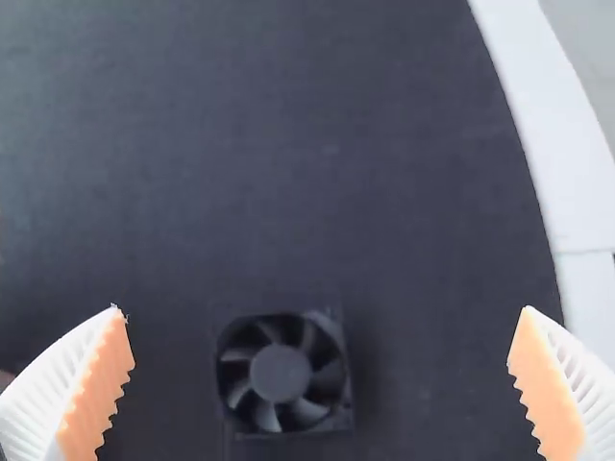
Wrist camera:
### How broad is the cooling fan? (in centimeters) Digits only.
9.0

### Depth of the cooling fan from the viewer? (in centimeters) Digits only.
35.9

